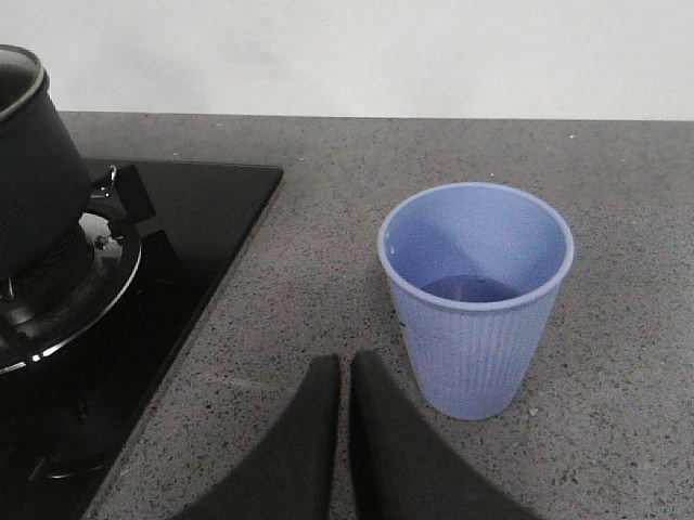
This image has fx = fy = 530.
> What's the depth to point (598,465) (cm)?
About 25.9 cm.
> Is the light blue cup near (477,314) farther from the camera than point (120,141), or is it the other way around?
That would be point (120,141).
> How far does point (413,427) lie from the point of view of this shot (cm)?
It's roughly 8.5 cm from the lens.
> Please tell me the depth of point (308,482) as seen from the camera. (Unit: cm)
It's roughly 7.2 cm from the lens.
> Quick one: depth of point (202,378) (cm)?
Somewhere near 32.4 cm.
